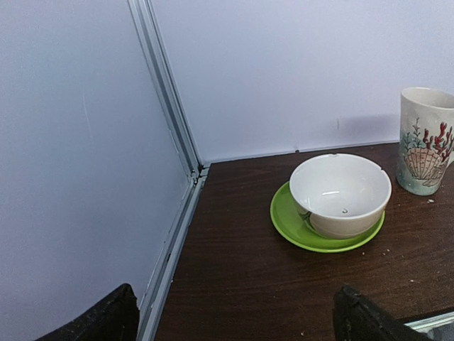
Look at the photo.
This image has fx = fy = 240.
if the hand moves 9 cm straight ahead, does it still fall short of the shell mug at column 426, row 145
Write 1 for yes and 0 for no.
1

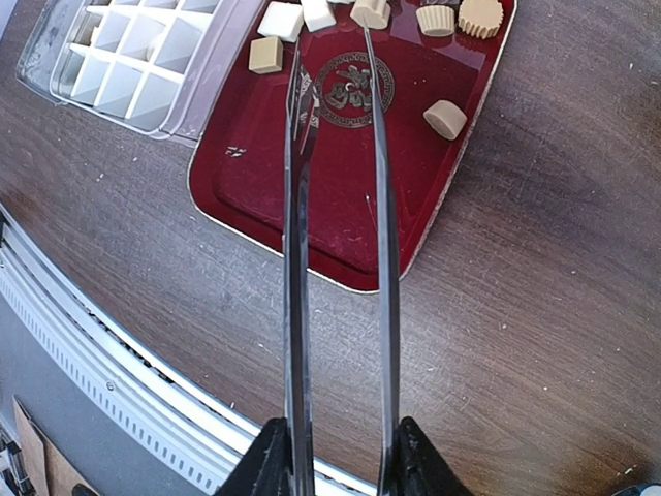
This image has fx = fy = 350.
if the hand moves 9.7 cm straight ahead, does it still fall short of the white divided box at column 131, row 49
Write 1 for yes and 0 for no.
1

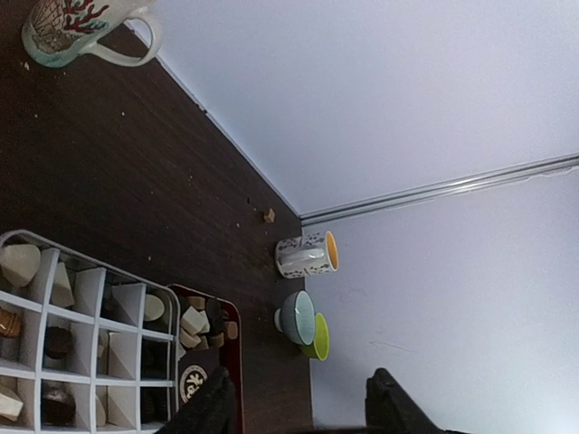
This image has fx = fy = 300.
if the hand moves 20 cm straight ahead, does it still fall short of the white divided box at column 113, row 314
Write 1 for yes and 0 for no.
0

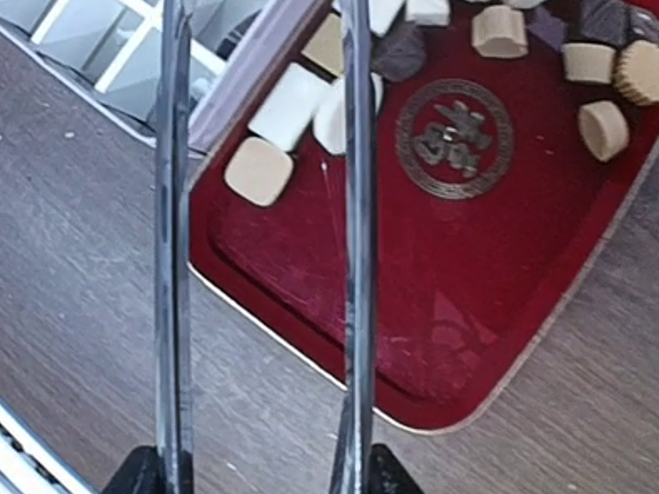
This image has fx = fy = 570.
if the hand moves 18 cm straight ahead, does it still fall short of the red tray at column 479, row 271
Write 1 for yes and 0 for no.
0

